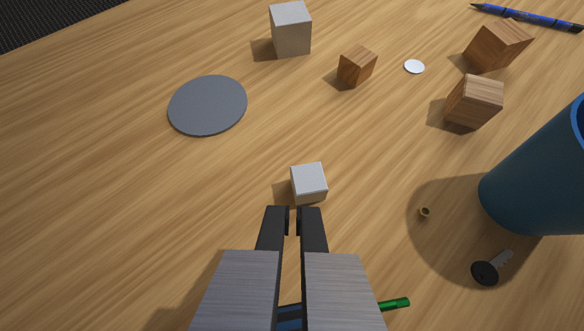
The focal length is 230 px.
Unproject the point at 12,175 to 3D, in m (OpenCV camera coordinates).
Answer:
(-0.288, 0.010, 0.234)

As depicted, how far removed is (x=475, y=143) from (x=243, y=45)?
0.310 metres

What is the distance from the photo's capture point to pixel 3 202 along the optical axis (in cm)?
22.1

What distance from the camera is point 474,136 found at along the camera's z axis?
0.245 metres

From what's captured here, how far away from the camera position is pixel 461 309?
0.175 metres

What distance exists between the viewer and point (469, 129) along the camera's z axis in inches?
9.79

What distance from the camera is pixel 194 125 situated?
254 mm

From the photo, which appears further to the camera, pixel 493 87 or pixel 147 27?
pixel 147 27

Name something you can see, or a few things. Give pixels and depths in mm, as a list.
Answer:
- cube (474, 101): 222 mm
- block (308, 183): 194 mm
- nut (426, 209): 207 mm
- coaster (207, 105): 266 mm
- key (489, 268): 184 mm
- cup (541, 180): 151 mm

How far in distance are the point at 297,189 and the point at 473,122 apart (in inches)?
8.07

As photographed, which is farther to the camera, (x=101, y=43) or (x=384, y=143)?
(x=101, y=43)

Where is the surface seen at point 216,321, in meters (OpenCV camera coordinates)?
(-0.022, 0.045, 0.065)

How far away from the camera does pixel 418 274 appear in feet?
0.610

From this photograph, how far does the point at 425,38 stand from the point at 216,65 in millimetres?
291

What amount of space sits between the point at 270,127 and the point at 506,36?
0.284m

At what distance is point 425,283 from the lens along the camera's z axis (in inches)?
7.21

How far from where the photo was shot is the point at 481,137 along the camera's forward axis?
0.800ft

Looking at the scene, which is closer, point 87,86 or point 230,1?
point 87,86
